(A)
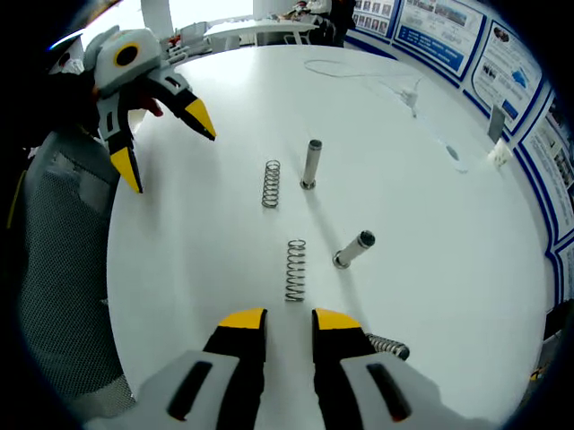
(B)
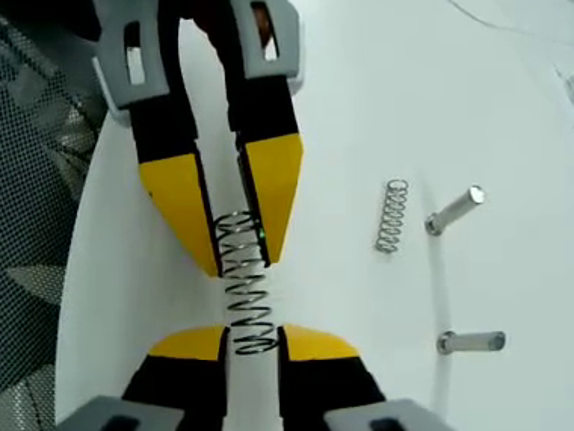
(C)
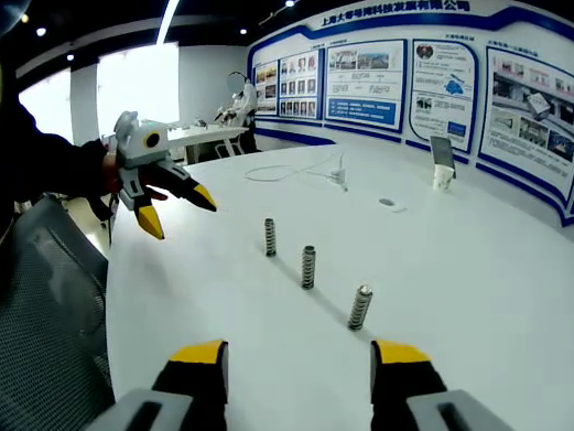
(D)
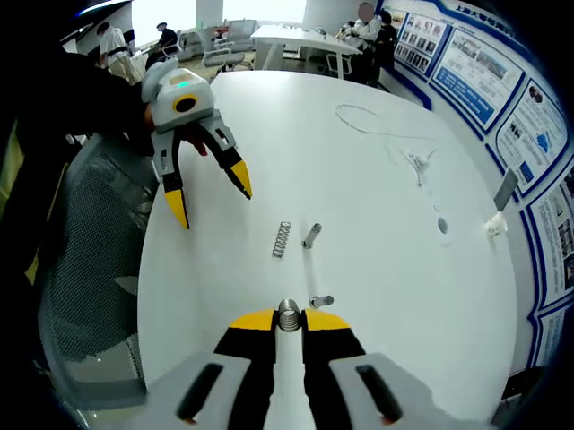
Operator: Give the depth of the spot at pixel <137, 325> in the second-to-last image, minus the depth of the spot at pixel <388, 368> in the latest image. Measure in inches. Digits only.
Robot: 6.4
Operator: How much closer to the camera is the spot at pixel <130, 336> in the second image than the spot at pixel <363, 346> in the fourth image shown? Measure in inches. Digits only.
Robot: 1.6
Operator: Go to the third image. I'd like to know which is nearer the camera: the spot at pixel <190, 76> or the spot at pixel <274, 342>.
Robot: spot at pixel <274, 342>
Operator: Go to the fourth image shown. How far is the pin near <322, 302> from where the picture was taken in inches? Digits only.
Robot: 7.5
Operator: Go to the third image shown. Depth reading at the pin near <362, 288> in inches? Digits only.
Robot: 7.7
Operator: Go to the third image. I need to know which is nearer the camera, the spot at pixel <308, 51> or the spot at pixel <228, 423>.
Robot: spot at pixel <228, 423>
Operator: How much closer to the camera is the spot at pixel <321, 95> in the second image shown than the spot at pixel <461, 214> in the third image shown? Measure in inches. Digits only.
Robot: 9.3
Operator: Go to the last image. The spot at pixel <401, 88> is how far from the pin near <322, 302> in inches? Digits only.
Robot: 133.6
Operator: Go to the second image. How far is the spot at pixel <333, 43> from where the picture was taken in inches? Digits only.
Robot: 10.8
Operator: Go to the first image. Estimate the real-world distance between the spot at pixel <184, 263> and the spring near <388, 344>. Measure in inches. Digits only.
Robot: 7.1
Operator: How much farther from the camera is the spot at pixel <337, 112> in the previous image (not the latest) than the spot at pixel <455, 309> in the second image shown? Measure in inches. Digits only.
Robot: 97.0
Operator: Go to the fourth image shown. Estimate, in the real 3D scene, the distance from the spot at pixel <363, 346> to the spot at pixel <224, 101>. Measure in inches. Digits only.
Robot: 24.6
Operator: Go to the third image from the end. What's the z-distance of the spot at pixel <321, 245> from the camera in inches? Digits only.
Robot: 8.1
